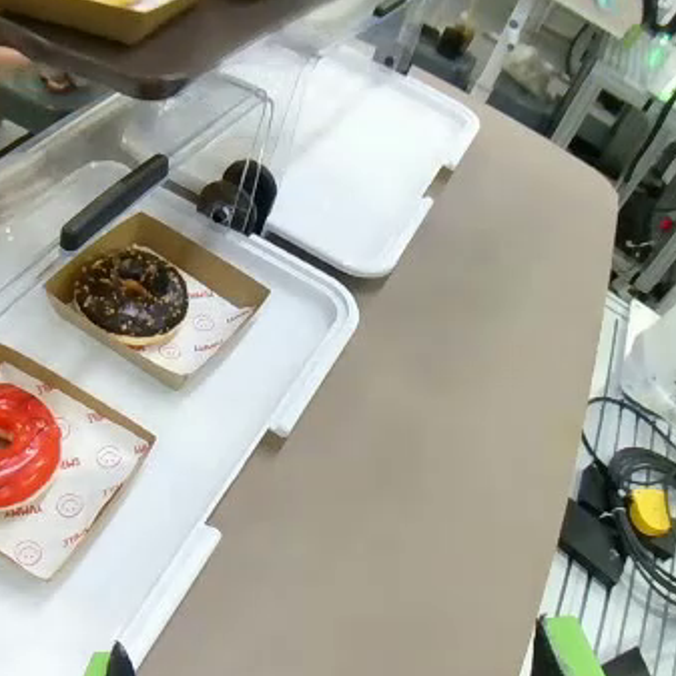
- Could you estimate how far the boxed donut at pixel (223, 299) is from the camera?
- 0.61m.
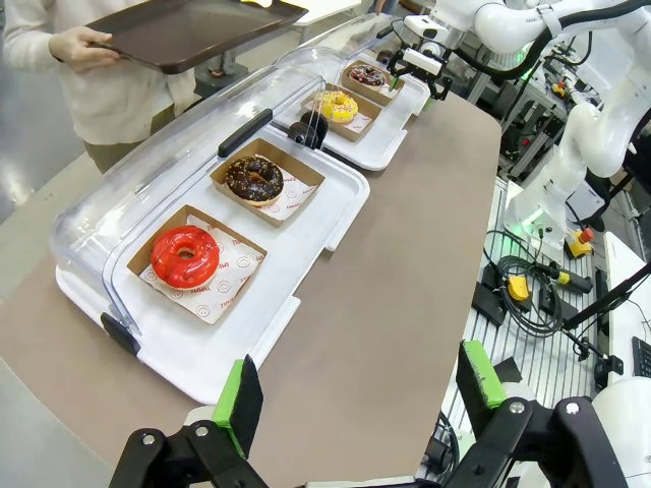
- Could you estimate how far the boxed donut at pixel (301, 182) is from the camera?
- 0.61m.
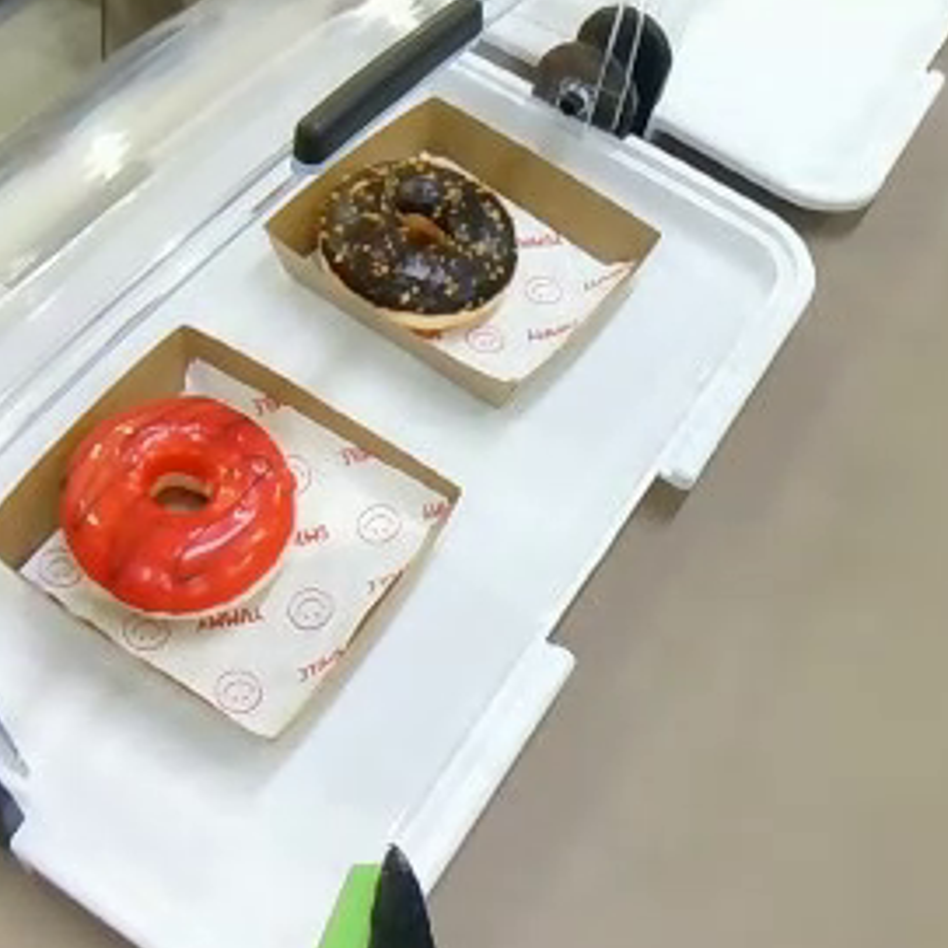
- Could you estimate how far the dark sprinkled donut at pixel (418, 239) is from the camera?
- 0.56m.
